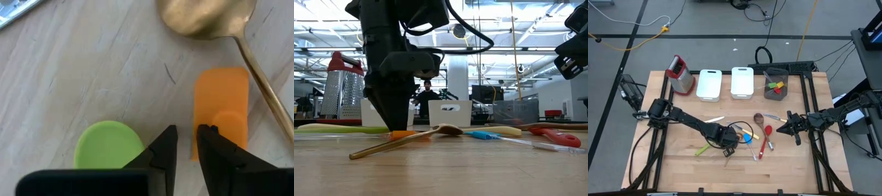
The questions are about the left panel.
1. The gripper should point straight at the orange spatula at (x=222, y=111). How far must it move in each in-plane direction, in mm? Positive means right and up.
[21, 15]
